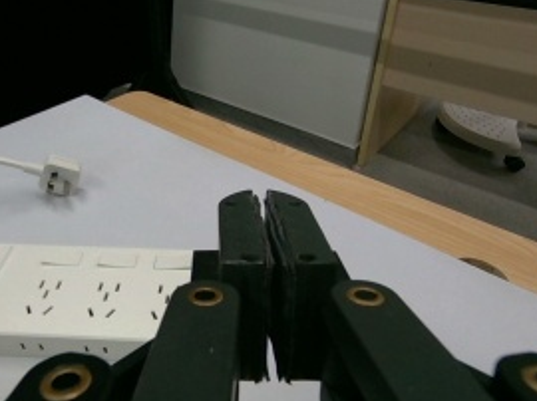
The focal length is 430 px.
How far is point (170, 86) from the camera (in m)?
1.491
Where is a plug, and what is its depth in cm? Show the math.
Position in the image: (60, 173)
Opposite edges: (56, 193), (63, 158)
Span in pixels = √((63 − 56)² + (193 − 158)²) = 36 px
True span ≈ 3.6 cm
Depth = focal length × true span ÷ span in pixels = 430 × 3.6 ÷ 36 = 43.0 cm
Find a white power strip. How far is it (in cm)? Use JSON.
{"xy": [36, 300], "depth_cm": 30.4}
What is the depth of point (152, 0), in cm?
129.4
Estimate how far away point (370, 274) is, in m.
0.354
